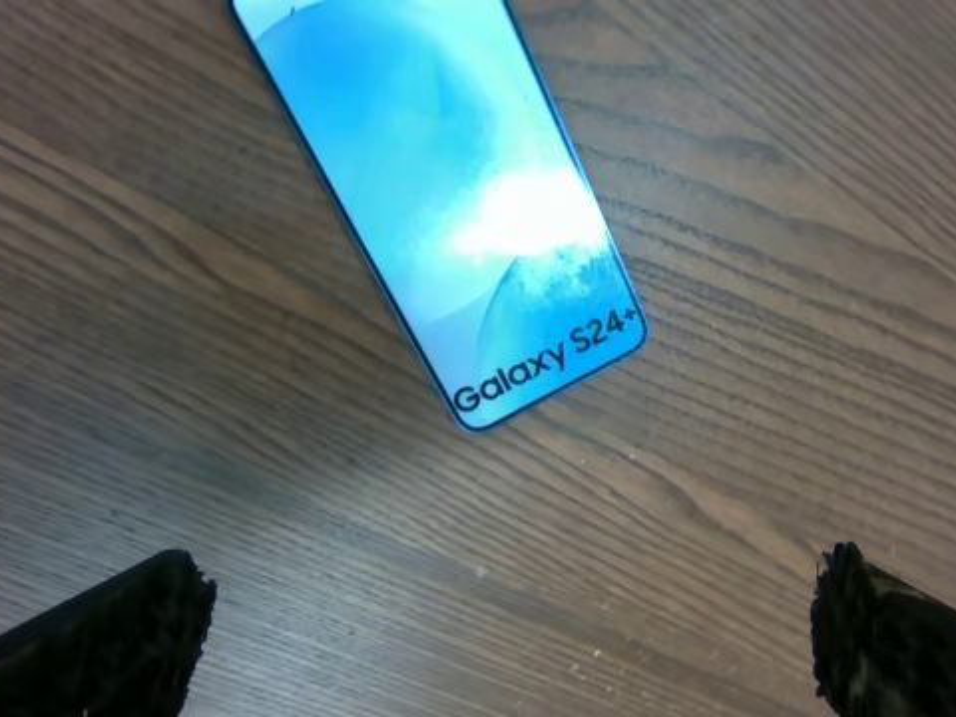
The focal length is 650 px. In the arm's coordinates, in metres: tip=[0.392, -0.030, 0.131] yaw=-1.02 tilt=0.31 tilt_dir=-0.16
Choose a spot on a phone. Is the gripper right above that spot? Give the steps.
Phone: pixel (405, 76)
Going straight down, the gripper lands at: (439, 376)
Error right in the picture ≈ -0.008 m
Error up in the picture ≈ 0.093 m
Picture right, in the arm's axes = (cos(yaw), sin(yaw)) = (cos(-1.02), sin(-1.02)) = (0.523, -0.852)
Picture up, in the arm's axes = (-sin(yaw), cos(yaw)) = (0.852, 0.523)
Move = error right × picture right + error up × picture up = -0.008 × (0.523, -0.852) + 0.093 × (0.852, 0.523) = (0.075, 0.055) m
Goal = tip + move = (0.392, -0.030) + (0.075, 0.055) = (0.467, 0.025) m
Distance to move = √(0.075² + 0.055²) = 0.093 m
Lined up (within 0.02 m)? 0.093 ≥ 0.02, so no
